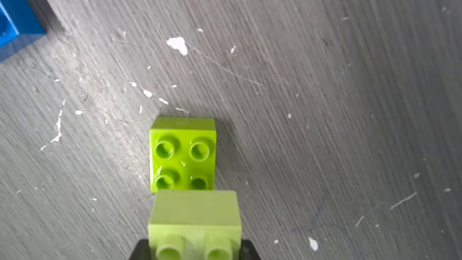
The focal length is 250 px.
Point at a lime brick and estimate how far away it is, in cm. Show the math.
Position in the image: (182, 153)
Opposite edges: (150, 154), (215, 154)
Span in pixels = 215 - 150 = 65 px
Physical span ≈ 3.0 cm
Distance from the camera = focal length × physical span / span in pixels = 250 × 3.0 / 65 = 11.5 cm
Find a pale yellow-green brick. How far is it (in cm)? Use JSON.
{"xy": [195, 221], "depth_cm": 8.5}
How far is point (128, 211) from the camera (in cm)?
15.1
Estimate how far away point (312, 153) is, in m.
0.140
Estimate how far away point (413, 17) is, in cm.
12.2
